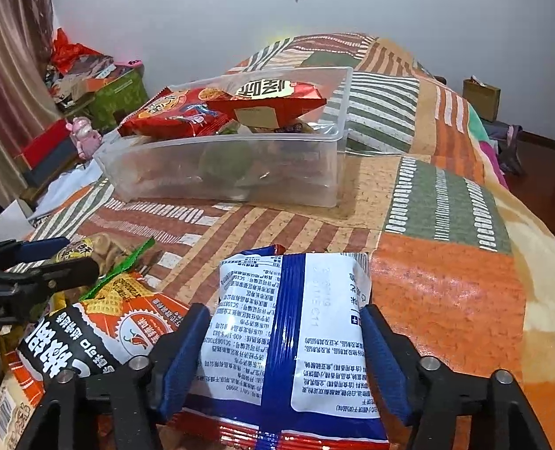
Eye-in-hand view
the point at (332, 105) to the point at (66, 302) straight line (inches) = 14.4
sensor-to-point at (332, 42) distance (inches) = 21.4
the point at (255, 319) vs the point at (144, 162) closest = point at (255, 319)
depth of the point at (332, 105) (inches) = 13.1
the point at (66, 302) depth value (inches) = 6.1
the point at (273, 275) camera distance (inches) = 4.5
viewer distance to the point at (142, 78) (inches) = 61.1
